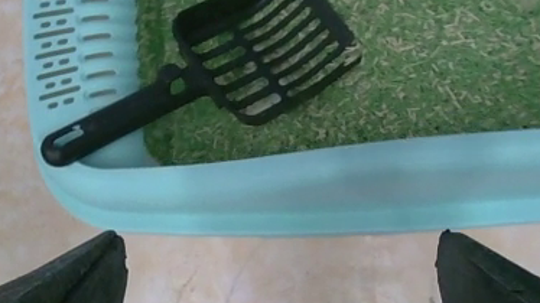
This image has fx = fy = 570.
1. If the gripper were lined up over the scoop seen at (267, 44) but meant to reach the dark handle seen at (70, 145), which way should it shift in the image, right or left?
left
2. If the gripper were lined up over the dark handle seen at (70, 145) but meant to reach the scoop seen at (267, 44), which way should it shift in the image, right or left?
right
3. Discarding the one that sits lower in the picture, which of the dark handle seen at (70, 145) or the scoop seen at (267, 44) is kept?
the scoop
